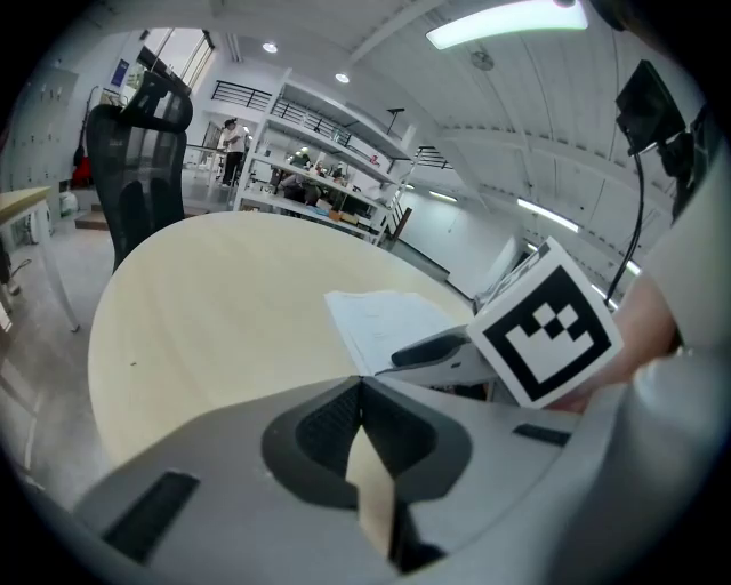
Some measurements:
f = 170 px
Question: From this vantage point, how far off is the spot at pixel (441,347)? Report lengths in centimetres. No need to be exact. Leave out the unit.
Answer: 17

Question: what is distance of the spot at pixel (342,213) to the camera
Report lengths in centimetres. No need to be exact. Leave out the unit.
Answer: 218

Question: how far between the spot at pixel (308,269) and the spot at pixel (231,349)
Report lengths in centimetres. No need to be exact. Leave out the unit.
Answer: 23

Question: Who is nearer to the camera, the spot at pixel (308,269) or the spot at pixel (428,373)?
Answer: spot at pixel (428,373)

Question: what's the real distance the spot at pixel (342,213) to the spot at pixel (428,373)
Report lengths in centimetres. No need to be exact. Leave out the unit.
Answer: 237

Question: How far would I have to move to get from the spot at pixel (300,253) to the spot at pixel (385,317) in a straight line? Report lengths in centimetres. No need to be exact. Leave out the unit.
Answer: 26

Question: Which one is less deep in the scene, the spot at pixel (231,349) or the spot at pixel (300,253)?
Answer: spot at pixel (231,349)

